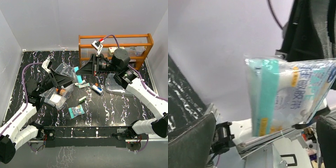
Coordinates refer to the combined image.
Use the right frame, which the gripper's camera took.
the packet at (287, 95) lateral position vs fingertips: 1.7 cm right
